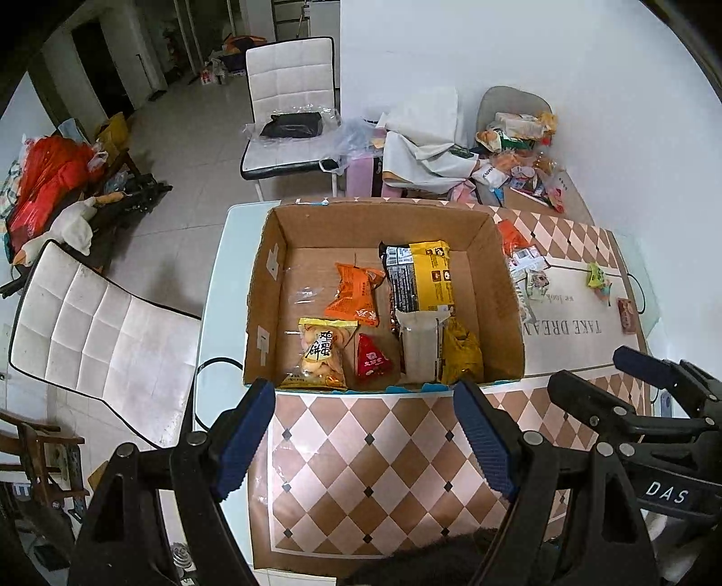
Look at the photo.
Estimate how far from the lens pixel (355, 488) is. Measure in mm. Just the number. 326
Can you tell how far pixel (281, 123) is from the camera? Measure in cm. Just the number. 97.8
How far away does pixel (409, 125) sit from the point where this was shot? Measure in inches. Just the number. 34.0
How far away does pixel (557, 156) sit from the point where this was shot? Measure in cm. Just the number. 87.7
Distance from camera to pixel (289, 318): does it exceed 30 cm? Yes
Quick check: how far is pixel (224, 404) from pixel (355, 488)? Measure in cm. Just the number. 22.8
